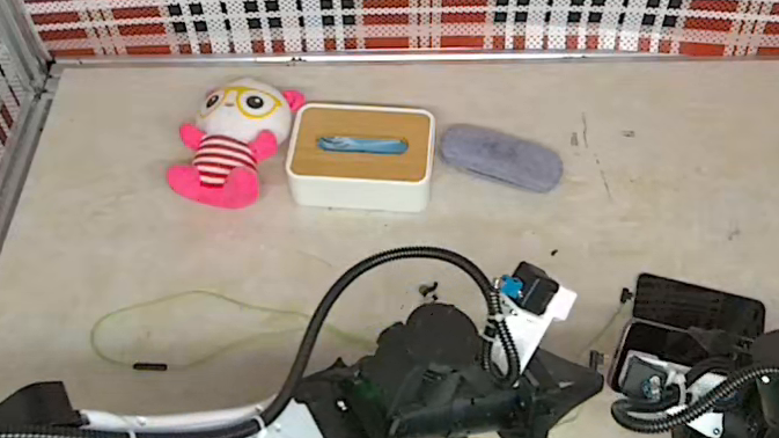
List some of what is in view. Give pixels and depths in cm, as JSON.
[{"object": "pink striped plush doll", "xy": [240, 126], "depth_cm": 107.5}, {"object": "white tissue box wooden lid", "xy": [364, 145], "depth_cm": 110.0}, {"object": "grey fabric case", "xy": [487, 155], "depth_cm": 108.3}]
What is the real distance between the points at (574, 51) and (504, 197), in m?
0.318
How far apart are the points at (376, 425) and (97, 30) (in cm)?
83.6
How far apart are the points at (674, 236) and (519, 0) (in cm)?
40.5
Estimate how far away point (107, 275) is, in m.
1.031
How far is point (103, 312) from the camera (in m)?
0.983
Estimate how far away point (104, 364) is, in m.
0.948
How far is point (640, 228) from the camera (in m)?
1.055
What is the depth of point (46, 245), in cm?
105.2
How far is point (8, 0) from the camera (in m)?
1.153
